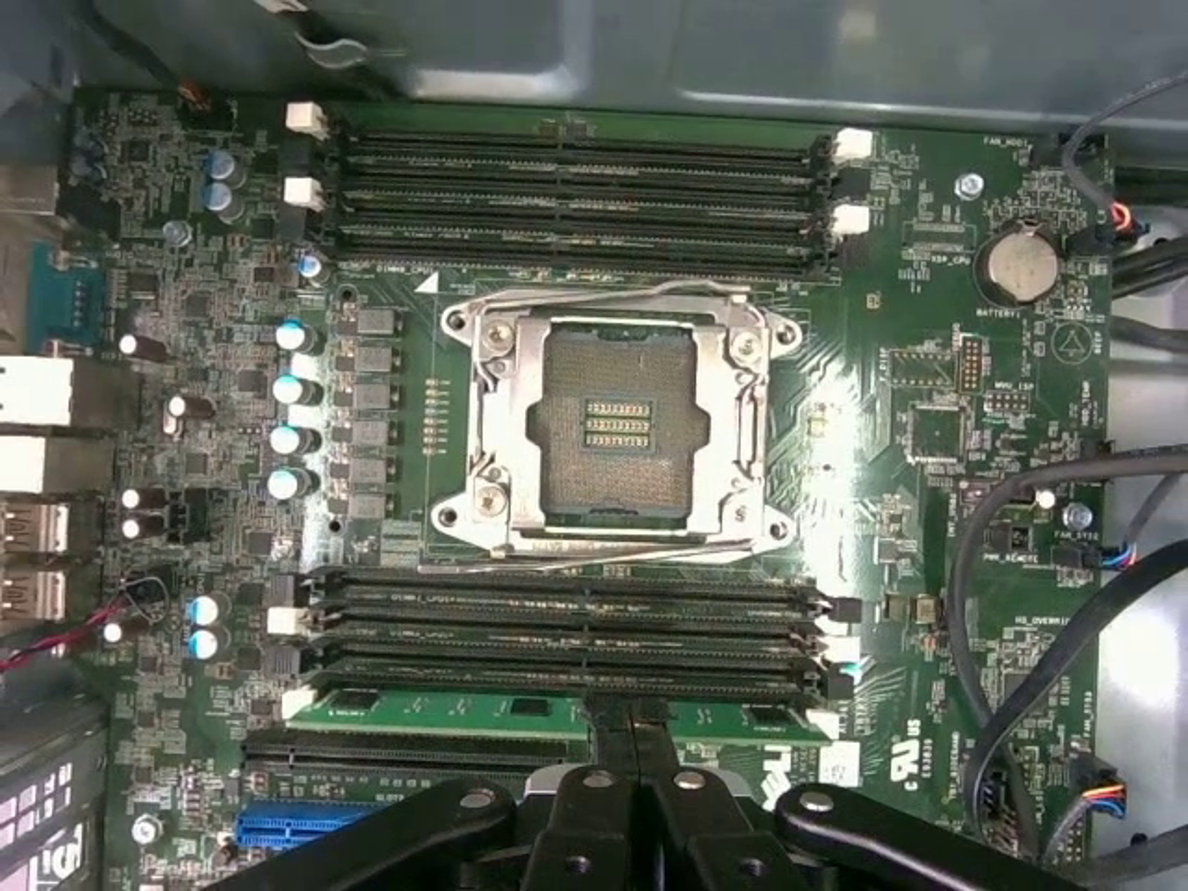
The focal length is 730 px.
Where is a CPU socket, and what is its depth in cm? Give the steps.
Location: (617, 431)
Edge pixels: (470, 425), (765, 425)
Size in the image = 765 - 470 = 295 px
True size ≈ 8.3 cm
Distance from the camera = focal length × true size / size in the image = 730 × 8.3 / 295 = 20.5 cm
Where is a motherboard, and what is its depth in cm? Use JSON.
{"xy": [546, 413], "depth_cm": 20.7}
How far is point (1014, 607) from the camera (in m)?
0.211
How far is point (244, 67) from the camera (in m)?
0.198
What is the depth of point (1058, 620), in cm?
21.1
